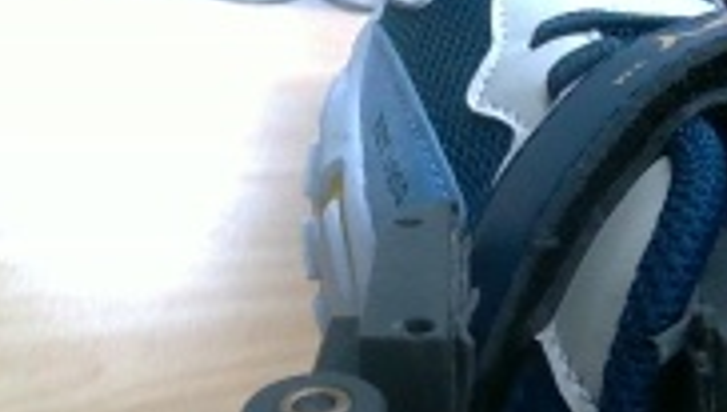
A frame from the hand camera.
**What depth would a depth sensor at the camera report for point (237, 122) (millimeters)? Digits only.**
427

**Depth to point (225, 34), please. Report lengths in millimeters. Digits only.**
493

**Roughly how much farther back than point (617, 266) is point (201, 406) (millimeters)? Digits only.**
199

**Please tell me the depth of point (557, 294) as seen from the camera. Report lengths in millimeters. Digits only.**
90

